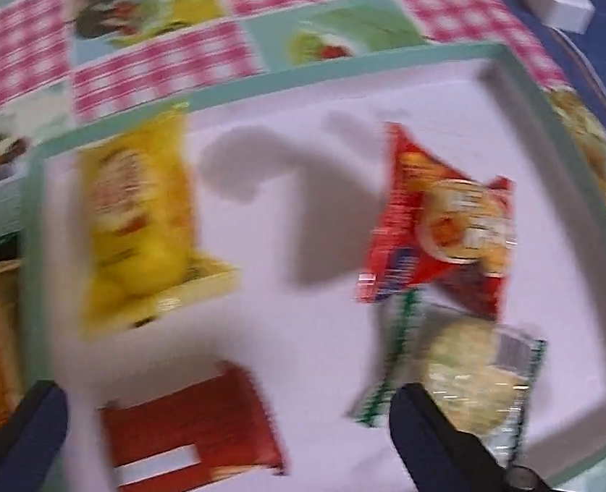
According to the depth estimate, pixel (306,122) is 24.5 centimetres from the camera.
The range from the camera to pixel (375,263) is 17.5 centimetres.
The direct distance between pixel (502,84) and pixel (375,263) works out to 16.9 centimetres.
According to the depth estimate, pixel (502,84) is 25.3 centimetres from the camera.
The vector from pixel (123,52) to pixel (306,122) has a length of 14.6 centimetres.
